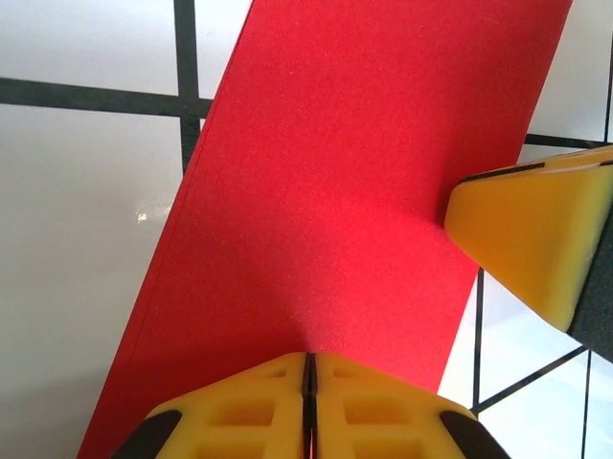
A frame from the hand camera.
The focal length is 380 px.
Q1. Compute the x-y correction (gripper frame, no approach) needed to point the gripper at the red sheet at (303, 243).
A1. left: 0.002 m; up: 0.029 m

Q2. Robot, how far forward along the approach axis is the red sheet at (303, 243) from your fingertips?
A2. 0.011 m

